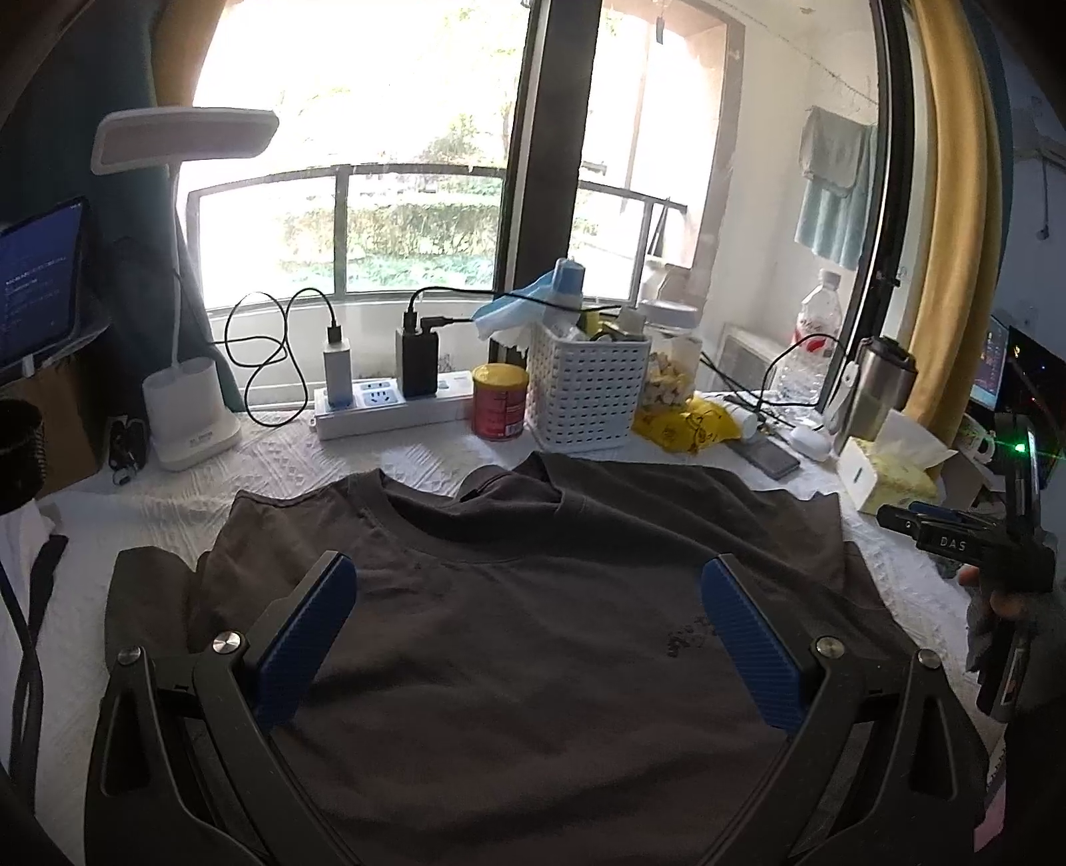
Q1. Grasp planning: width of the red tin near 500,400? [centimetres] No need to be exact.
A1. 5 centimetres

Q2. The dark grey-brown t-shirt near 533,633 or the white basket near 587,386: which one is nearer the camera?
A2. The dark grey-brown t-shirt

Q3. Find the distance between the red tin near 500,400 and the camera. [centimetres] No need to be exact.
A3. 38 centimetres

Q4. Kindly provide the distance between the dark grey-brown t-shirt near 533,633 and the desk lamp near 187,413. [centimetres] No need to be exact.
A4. 38 centimetres

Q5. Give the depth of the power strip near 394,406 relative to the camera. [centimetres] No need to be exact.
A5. 39 centimetres

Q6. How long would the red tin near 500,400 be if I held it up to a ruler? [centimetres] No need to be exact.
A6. 8 centimetres

